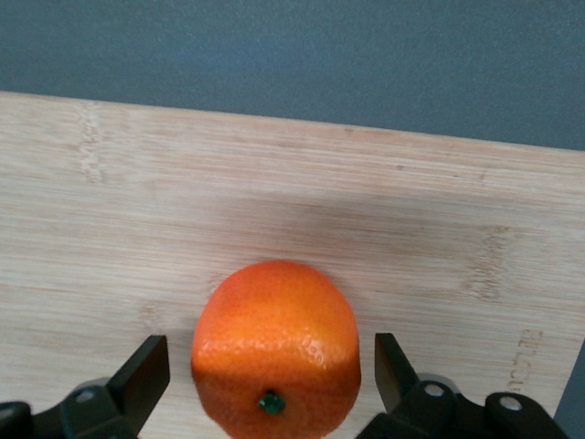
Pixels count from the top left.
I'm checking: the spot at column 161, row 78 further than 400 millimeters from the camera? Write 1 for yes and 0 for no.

0

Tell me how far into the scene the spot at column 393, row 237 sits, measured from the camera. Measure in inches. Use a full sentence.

The spot at column 393, row 237 has a depth from the camera of 6.3 inches.

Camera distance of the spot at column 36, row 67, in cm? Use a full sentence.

The camera sees the spot at column 36, row 67 at a depth of 15.7 centimeters.

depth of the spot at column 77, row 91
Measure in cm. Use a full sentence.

The spot at column 77, row 91 sits 16.0 centimeters from the camera.

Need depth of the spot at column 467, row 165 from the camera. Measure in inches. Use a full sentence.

The spot at column 467, row 165 sits 5.9 inches from the camera.

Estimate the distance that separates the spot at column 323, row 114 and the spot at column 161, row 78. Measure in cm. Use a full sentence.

The segment joining the spot at column 323, row 114 and the spot at column 161, row 78 has a length of 7.4 centimeters.

